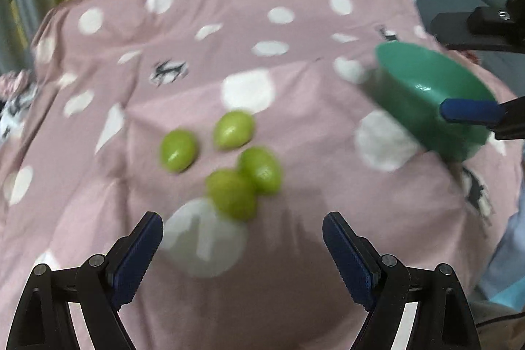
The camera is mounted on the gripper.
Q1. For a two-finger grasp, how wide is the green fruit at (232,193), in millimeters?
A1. I'd say 33 mm.

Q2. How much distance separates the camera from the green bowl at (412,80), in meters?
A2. 0.278 m.

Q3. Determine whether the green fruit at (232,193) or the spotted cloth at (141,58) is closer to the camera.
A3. Going with the green fruit.

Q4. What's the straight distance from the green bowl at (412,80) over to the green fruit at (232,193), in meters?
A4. Straight line: 0.342 m.

